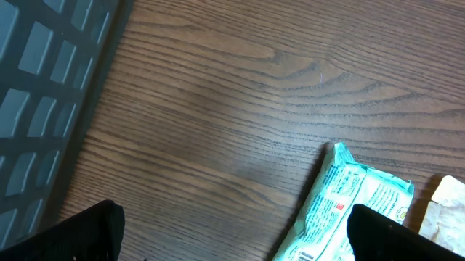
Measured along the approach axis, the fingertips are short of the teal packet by 0.074 meters.
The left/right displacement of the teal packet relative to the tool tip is 0.092 meters to the right.
